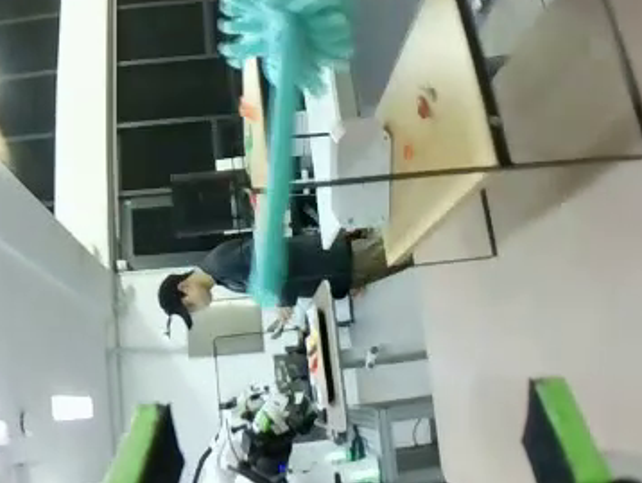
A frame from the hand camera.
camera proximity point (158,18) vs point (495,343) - Point (495,343)
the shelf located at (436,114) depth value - 0.61 m
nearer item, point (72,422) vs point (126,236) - Point (72,422)
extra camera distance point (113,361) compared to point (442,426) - 5.09 m
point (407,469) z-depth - 2.73 m
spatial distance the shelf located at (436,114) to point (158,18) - 7.02 m
